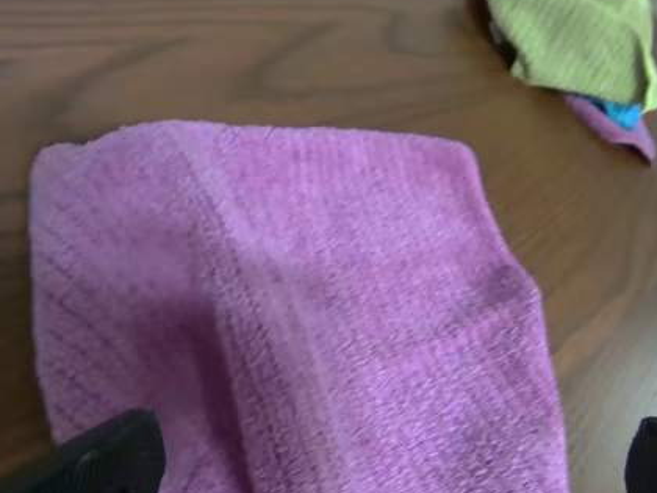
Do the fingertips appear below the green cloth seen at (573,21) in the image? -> yes
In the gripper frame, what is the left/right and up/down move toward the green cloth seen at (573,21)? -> right by 14.6 centimetres; up by 6.5 centimetres
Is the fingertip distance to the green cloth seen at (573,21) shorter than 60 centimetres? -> yes
